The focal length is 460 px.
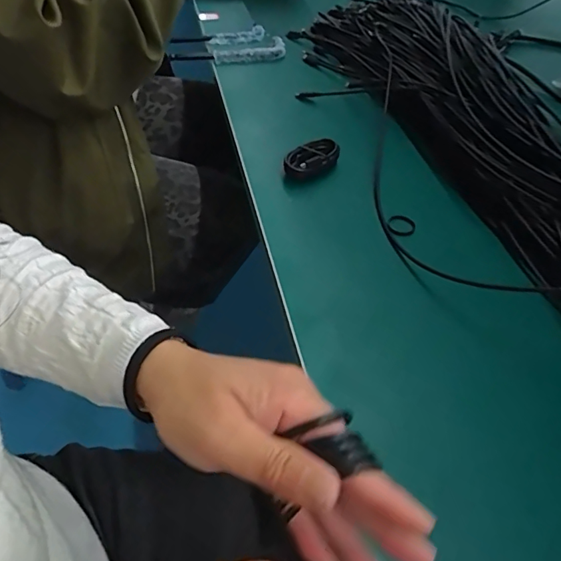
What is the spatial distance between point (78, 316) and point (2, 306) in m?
0.058

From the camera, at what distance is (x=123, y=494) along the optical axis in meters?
0.420

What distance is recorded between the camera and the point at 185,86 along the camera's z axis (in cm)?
81.2

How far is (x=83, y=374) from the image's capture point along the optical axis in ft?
0.880

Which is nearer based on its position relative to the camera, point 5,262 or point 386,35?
point 5,262

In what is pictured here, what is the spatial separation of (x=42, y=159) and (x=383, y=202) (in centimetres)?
40.3

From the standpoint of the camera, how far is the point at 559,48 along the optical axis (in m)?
0.750

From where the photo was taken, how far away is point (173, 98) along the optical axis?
0.791 metres

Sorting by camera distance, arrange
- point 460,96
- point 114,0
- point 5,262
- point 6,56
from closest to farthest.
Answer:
point 5,262 → point 6,56 → point 114,0 → point 460,96

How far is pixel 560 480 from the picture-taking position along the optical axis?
40.3 cm

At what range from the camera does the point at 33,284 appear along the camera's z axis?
0.950ft

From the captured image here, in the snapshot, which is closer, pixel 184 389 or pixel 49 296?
pixel 184 389

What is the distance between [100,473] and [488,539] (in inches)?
13.77

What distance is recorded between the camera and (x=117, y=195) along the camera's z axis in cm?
58.7

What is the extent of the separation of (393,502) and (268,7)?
823 mm

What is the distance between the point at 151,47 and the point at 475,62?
36.7cm

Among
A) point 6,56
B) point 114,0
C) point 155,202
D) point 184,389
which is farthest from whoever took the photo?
point 155,202

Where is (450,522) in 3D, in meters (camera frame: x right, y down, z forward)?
(0.155, 0.219, 0.469)

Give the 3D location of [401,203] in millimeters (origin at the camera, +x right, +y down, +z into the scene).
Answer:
(125, -83, 487)

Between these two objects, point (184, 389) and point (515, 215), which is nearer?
point (184, 389)

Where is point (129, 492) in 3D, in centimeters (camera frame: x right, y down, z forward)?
(-13.5, 18.4, 42.3)

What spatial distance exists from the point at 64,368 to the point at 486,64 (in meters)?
0.521

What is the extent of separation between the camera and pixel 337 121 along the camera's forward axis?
575mm
